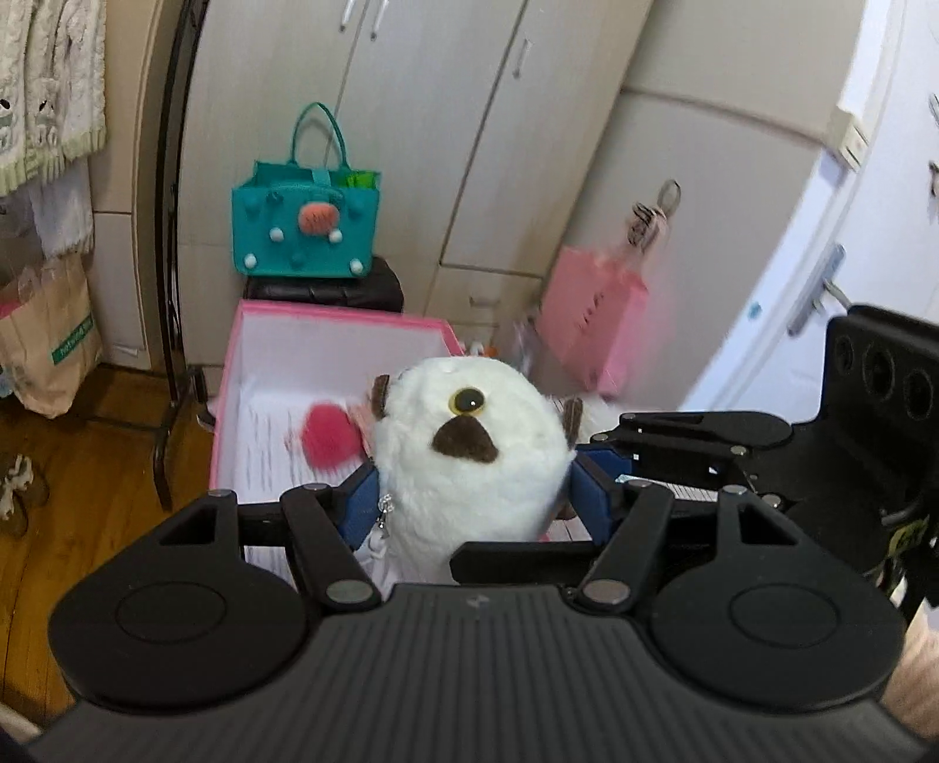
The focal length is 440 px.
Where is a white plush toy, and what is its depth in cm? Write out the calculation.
Pixel: (474, 454)
Edges: (379, 472), (568, 466)
Size in pixels = √((568 - 379)² + (472 - 466)²) = 189 px
True size ≈ 5.7 cm
Distance = focal length × true size / size in pixels = 440 × 5.7 / 189 = 13.3 cm
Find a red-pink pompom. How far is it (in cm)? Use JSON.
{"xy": [330, 438], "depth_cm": 36.0}
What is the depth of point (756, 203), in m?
0.656
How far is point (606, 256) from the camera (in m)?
1.020
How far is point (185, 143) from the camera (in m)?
0.727
